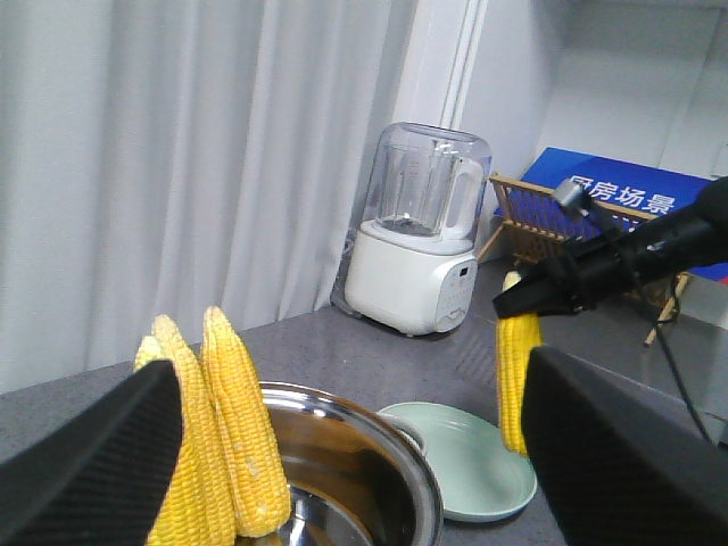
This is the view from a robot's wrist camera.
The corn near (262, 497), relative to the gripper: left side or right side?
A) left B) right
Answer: A
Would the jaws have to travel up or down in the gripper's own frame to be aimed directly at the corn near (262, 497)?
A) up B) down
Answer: B
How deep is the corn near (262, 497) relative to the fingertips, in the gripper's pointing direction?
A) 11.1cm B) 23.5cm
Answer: B
